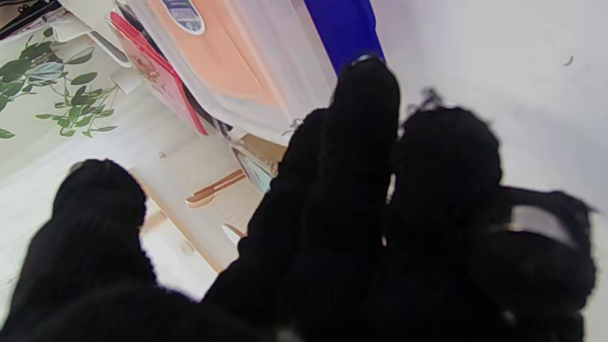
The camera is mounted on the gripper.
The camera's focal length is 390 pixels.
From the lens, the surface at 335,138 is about 11 centimetres away.
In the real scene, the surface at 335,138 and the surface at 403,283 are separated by 4 centimetres, point to point.
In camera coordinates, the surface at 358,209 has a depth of 11 centimetres.
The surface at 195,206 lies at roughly 67 centimetres from the camera.
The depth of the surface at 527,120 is 19 centimetres.
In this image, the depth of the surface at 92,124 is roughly 79 centimetres.
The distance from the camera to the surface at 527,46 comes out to 16 centimetres.
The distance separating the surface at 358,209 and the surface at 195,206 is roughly 60 centimetres.
